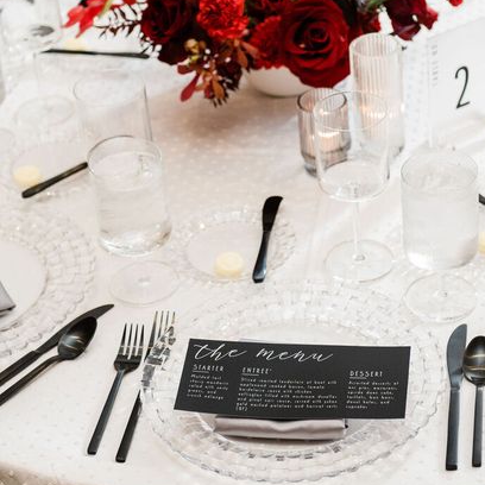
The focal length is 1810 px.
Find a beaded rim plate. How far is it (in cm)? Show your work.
Position in the image: (293, 326)
Edges: (143, 402), (440, 361)
Apparent size = sqrt((440 - 143)^2 + (402 - 361)^2) = 300 px
Physical size: about 31.0 cm
Depth = focal length * physical size / apparent size = 1810 * 31.0 / 300 = 187.0 cm
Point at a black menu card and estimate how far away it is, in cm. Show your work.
Position in the image: (294, 380)
Edges: (182, 378), (405, 383)
Apparent size = sqrt((405 - 182)^2 + (383 - 378)^2) = 223 px
Physical size: about 22.8 cm
Depth = focal length * physical size / apparent size = 1810 * 22.8 / 223 = 185.1 cm
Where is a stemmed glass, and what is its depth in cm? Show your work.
Position in the image: (353, 174)
Edges: (348, 90), (360, 281)
Apparent size = sqrt((360 - 348)^2 + (281 - 90)^2) = 191 px
Physical size: about 21.3 cm
Depth = focal length * physical size / apparent size = 1810 * 21.3 / 191 = 201.8 cm
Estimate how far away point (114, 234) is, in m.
2.072
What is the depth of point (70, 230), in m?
2.136
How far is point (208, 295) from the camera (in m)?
2.013
